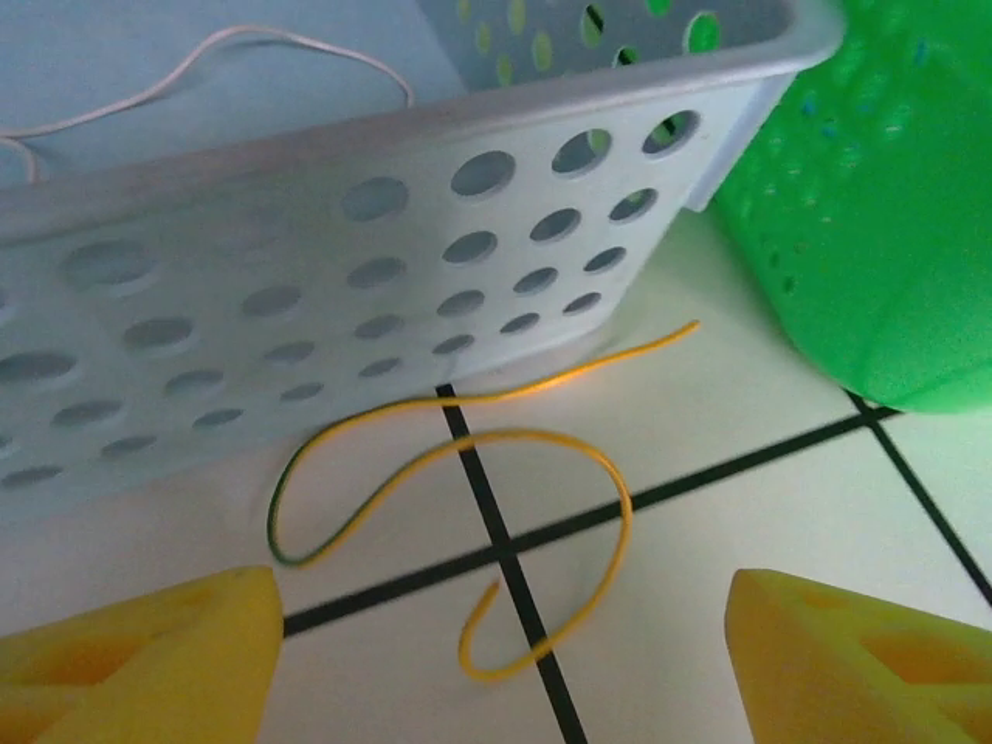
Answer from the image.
**Question:** Where would you grab the green basket at column 868, row 202, its left or right side, to pull it out toward the nearest side edge of the image?
**Answer:** right

**Question:** Suppose the picture is rotated 270 degrees counterclockwise. Is the green basket at column 868, row 202 then in the top or bottom half?
**Answer:** bottom

